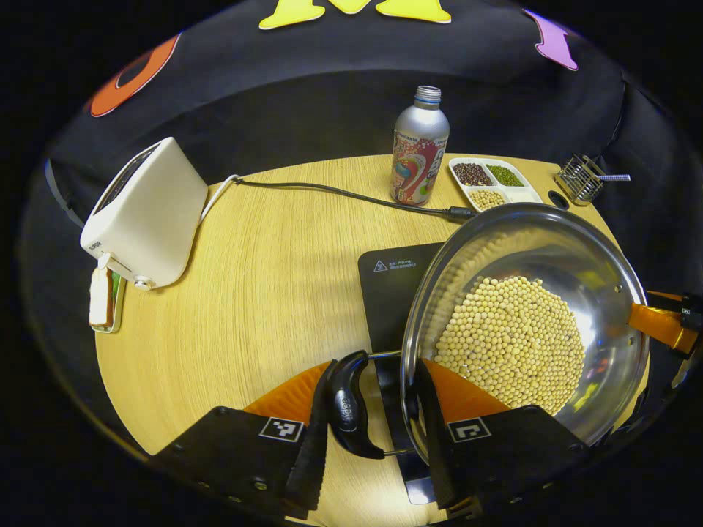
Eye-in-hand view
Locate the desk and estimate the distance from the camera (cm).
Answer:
(x=267, y=277), 27 cm
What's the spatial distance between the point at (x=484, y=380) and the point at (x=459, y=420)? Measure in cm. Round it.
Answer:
Approximately 11 cm.
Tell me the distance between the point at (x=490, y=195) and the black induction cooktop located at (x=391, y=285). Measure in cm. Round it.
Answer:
Approximately 23 cm.
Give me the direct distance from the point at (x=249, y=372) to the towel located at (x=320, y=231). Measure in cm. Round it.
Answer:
The camera can't see the towel from here.
